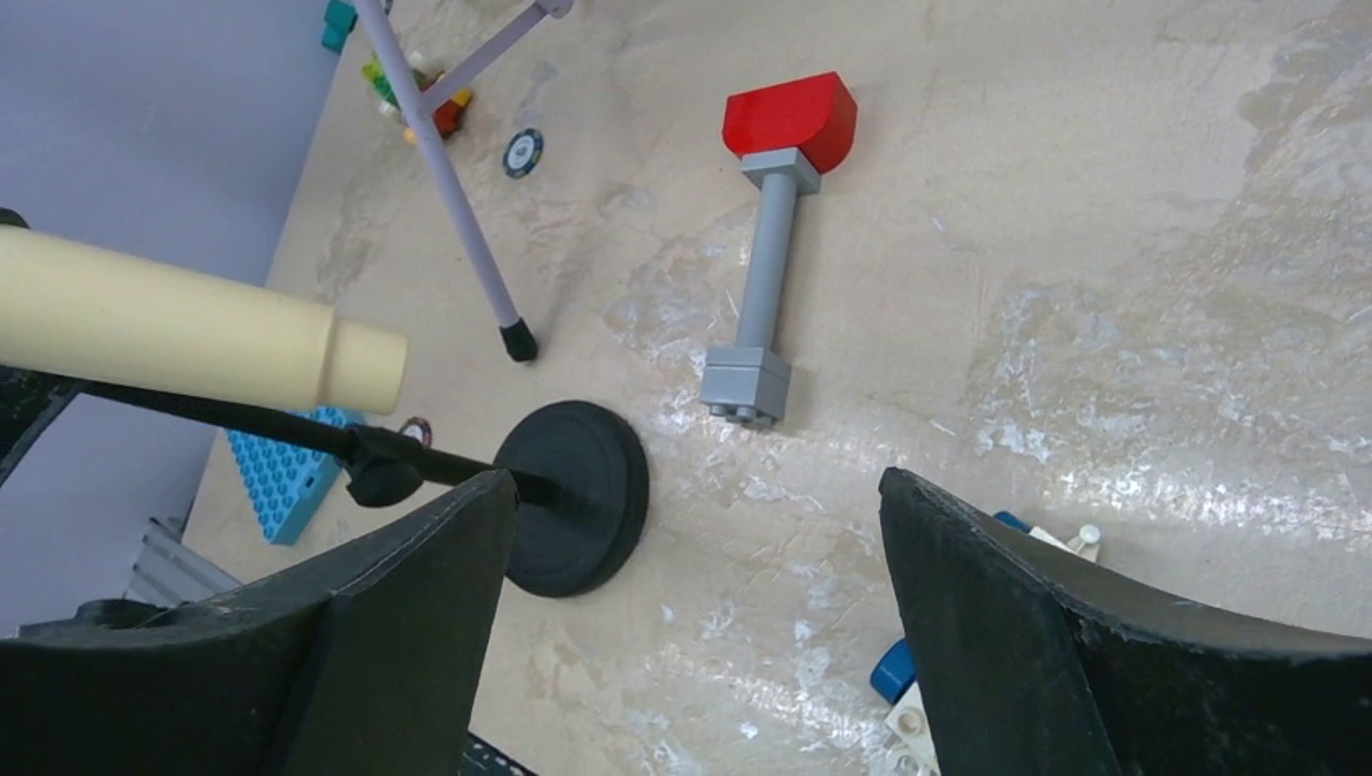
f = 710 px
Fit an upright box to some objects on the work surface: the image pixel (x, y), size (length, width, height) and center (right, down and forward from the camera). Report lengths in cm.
red plastic block: [816, 115]; [6.3, 4.0, 3.3]; [5.8, -13.5, 37.3] cm
colorful toy: [785, 138]; [17.6, 6.3, 3.3]; [4.1, -6.8, 36.5] cm

